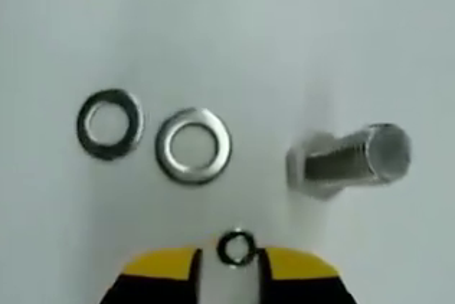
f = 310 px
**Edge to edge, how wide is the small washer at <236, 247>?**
Looks like 1.8 centimetres.

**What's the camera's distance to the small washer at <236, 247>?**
Roughly 12.7 centimetres.

